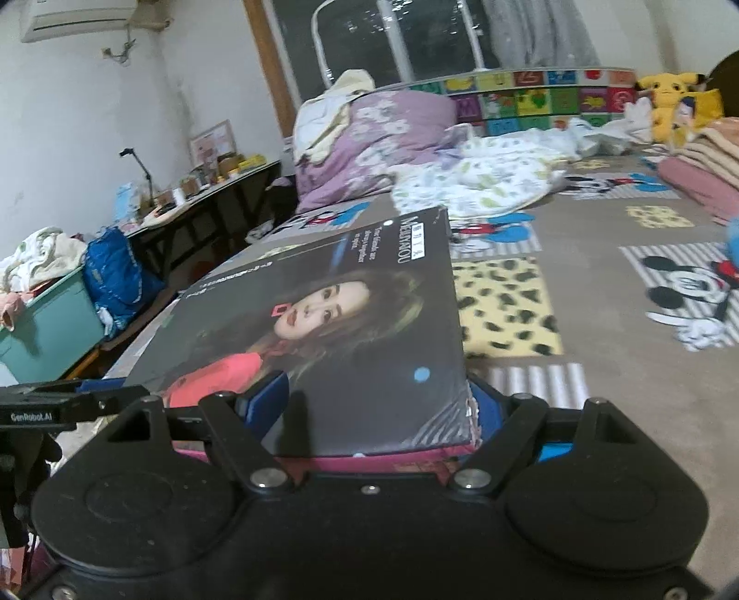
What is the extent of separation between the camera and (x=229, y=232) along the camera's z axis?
2.239 meters

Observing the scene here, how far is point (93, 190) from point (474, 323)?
1924 mm

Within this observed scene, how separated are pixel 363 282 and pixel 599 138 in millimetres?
1380

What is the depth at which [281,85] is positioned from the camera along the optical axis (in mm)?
1689

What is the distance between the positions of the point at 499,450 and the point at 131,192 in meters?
1.968

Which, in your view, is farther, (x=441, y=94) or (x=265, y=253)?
(x=441, y=94)

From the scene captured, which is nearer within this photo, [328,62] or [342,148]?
[342,148]

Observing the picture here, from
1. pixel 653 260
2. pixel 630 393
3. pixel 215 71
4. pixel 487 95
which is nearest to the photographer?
pixel 630 393

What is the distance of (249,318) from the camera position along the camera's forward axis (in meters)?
0.202

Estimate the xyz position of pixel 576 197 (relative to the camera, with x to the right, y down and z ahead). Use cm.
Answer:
(54.4, -26.6, 76.8)

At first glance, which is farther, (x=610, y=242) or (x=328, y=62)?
(x=328, y=62)

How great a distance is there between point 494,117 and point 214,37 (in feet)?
5.868

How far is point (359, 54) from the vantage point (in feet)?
4.842

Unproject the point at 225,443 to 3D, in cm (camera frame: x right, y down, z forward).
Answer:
(-3.2, 3.2, 6.5)

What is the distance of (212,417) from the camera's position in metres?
0.076

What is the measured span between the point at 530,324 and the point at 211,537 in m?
0.450

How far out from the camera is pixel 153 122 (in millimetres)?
1663

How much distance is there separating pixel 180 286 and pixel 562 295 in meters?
2.045

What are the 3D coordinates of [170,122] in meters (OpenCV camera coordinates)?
(-1.346, -1.177, 1.796)

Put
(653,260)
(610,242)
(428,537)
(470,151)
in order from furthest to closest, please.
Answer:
(470,151) → (610,242) → (653,260) → (428,537)

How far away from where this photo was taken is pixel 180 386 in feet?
0.568

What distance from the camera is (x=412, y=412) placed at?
0.118m

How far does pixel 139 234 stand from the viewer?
4.323 feet
